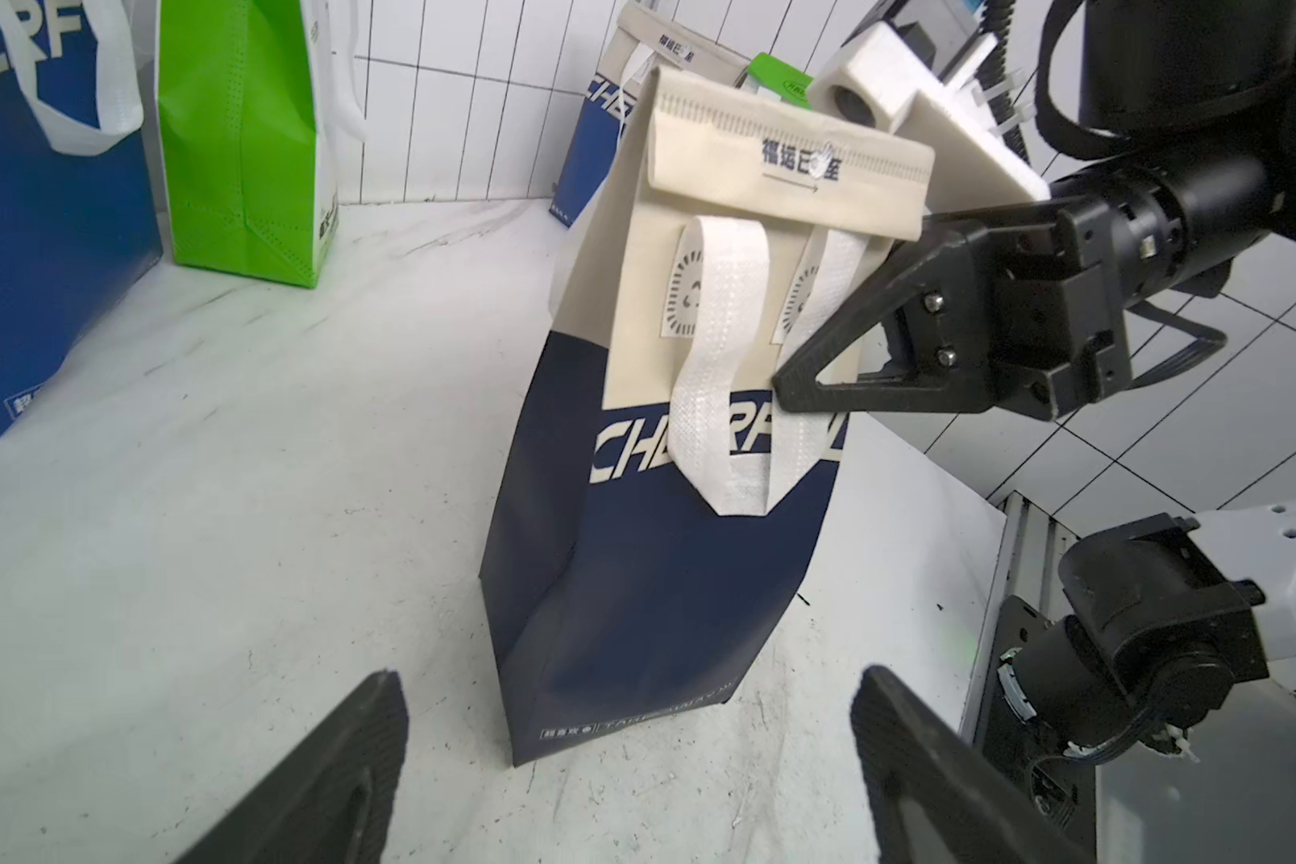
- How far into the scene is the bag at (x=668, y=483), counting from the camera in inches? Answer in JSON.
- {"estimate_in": 7.5}
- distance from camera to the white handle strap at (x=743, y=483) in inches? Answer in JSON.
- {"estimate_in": 8.0}
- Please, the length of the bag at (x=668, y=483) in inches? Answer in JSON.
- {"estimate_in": 9.9}
